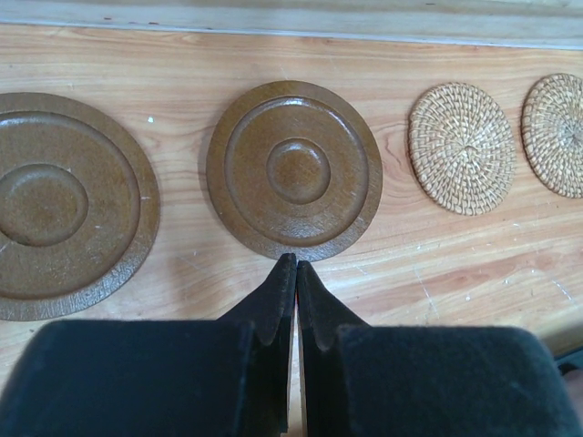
> whats closer to the camera point (339, 162) or point (462, 235)
point (339, 162)
> For the log: distance between point (335, 268) and point (55, 113)?
~0.174 meters
> What's the distance from my viewpoint to point (21, 119)?
~0.168 meters
> Of the two, point (464, 228) and point (335, 268), which is closest to the camera?
point (335, 268)
> What's the distance from my viewpoint to point (198, 208)?
~0.202 meters
> Looking at this photo, what's the depth of point (55, 113)?
~0.172 meters
